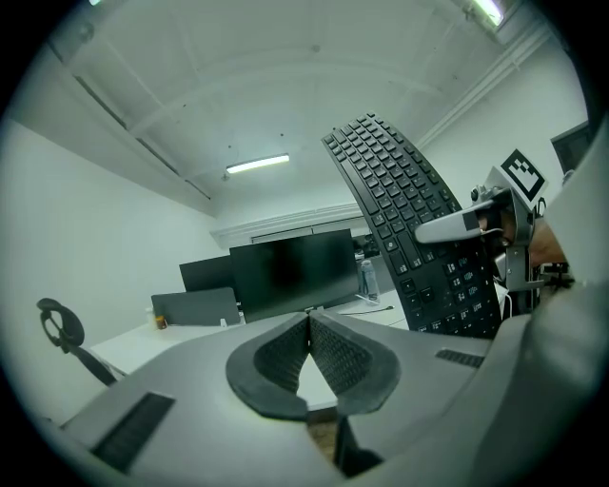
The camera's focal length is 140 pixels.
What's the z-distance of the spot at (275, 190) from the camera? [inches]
That's 147.7 inches.
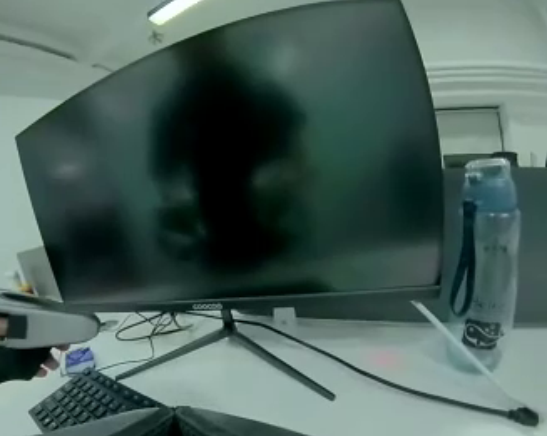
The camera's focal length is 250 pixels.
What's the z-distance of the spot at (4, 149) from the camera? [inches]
That's 54.4 inches.
